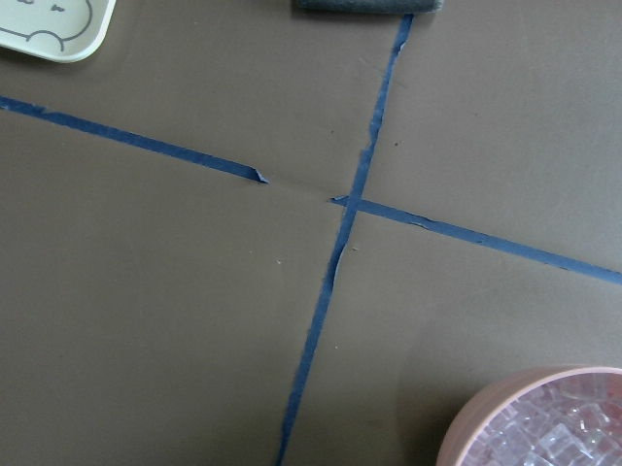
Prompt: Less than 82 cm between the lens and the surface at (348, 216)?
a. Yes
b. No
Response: a.

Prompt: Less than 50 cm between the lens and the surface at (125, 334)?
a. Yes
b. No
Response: a.

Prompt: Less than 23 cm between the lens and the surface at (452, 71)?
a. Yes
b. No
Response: b.

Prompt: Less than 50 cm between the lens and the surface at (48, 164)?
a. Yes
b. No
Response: a.

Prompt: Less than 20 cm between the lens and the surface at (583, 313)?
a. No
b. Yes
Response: a.

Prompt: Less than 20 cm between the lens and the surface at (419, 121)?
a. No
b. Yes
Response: a.

